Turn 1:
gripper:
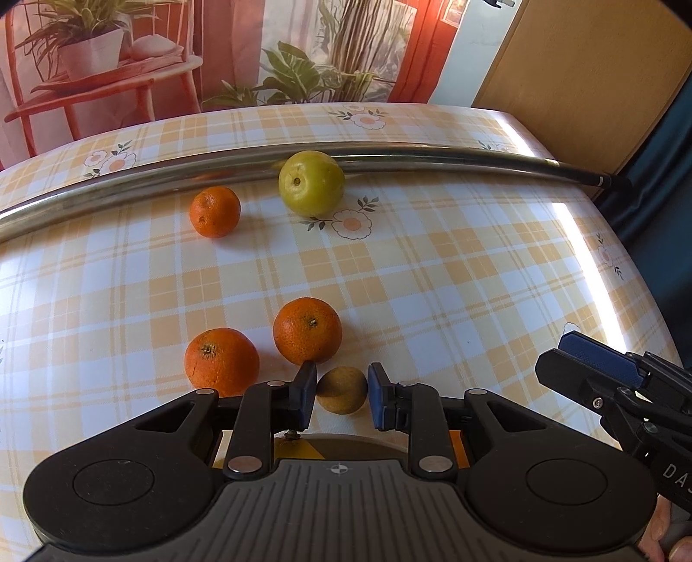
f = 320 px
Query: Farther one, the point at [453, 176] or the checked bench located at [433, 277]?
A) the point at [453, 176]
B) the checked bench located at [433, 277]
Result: A
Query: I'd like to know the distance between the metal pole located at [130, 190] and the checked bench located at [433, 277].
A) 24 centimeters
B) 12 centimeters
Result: A
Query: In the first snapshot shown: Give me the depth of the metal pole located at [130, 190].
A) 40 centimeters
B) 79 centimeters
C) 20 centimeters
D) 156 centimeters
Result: C
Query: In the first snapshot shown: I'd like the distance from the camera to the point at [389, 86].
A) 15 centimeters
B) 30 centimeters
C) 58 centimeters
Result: C
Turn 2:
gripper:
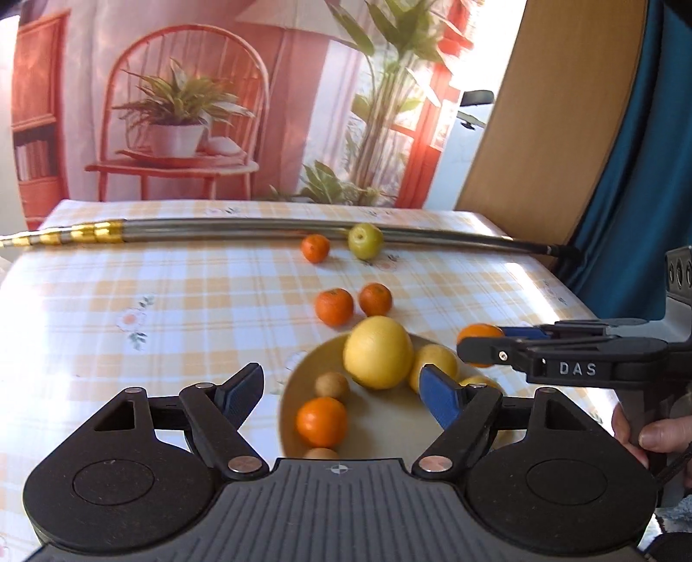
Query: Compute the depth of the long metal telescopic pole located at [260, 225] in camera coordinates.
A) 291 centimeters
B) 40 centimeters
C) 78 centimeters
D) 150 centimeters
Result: B
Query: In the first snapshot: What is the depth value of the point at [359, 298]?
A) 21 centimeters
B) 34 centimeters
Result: A
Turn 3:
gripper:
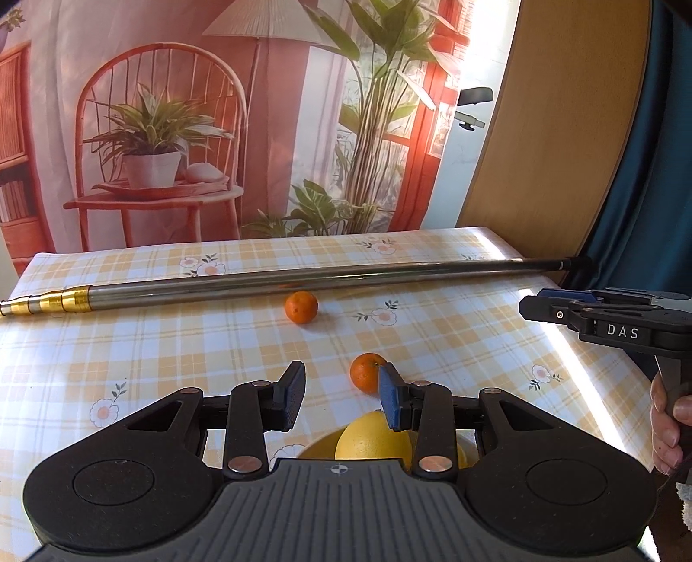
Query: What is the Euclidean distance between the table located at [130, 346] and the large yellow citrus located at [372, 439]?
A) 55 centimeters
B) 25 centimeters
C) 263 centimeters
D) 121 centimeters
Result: B
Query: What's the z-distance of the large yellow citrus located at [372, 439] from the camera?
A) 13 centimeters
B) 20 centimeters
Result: B
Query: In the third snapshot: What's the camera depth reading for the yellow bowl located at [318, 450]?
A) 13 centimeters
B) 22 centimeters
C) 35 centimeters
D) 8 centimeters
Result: B
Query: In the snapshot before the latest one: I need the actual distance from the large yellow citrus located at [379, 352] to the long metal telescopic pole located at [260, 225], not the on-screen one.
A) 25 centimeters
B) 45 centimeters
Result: A
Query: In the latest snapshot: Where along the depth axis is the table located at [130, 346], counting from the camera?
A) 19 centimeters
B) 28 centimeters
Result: B
